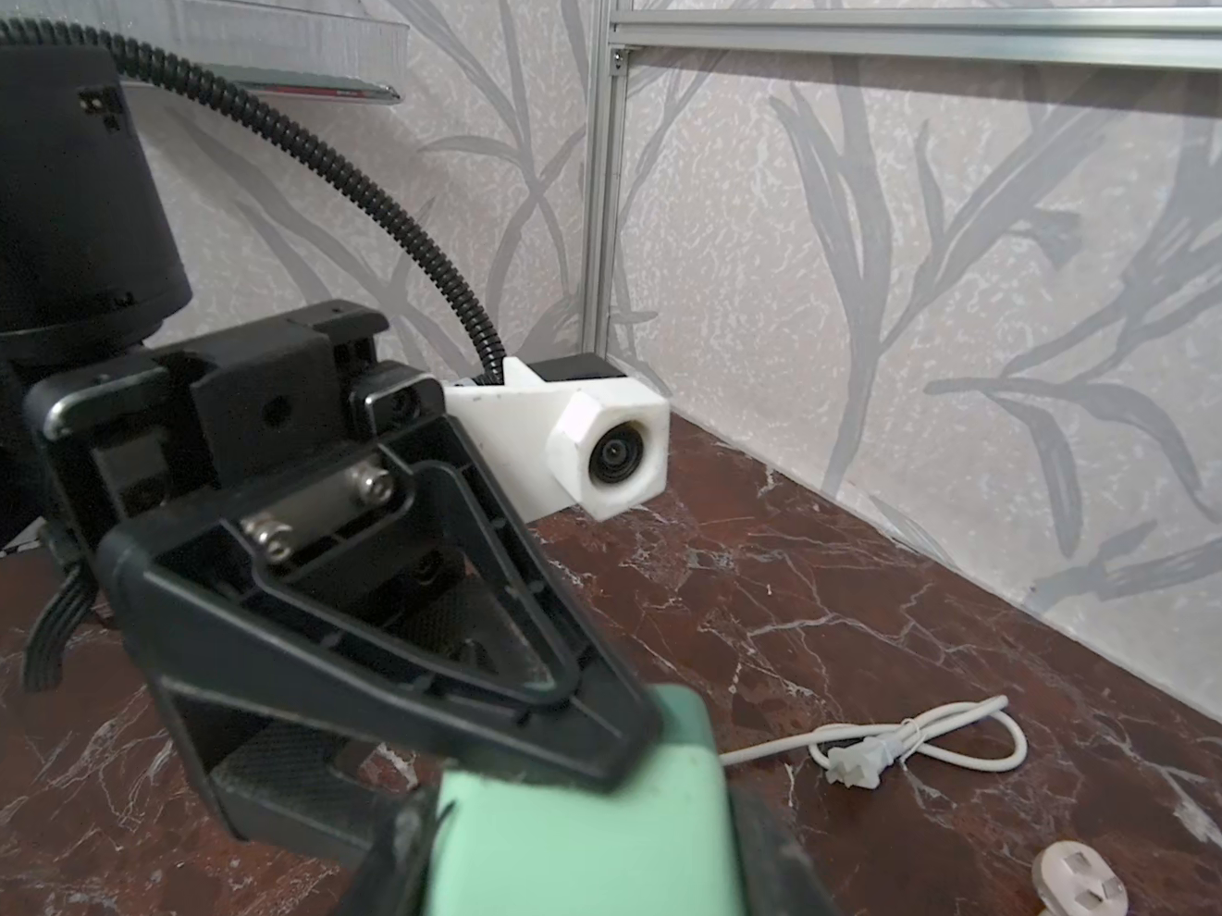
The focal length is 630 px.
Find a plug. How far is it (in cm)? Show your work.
Location: (1076, 883)
Edges: (1049, 911), (1110, 866)
Size in pixels = √((1110 - 1049)² + (911 - 866)²) = 76 px
Physical size ≈ 3.9 cm
Distance = focal length × physical size / size in pixels = 630 × 3.9 / 76 = 32.3 cm
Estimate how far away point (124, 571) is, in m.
0.097
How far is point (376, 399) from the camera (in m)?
0.127
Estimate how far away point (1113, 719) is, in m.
0.437
